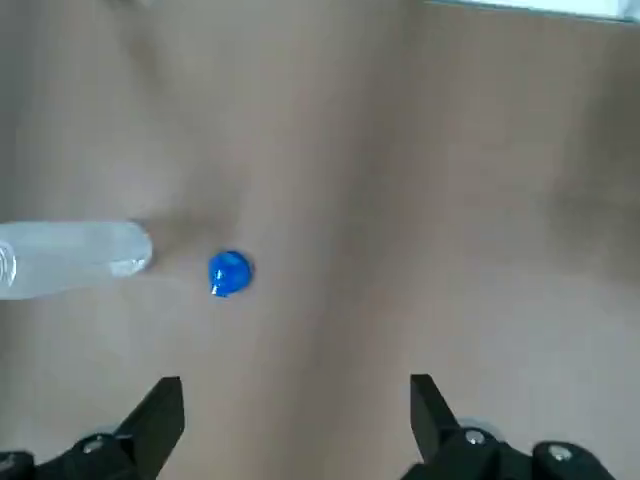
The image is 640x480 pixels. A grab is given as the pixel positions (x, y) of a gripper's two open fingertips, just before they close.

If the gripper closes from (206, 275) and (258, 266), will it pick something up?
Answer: Yes

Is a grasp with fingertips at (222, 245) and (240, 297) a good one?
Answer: Yes

